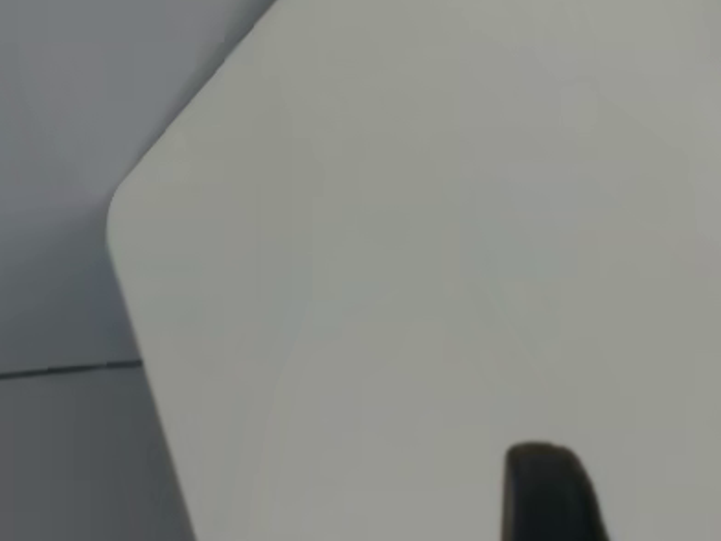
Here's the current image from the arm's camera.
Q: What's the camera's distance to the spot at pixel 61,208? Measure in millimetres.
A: 662 mm.
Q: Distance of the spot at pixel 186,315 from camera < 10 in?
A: No.
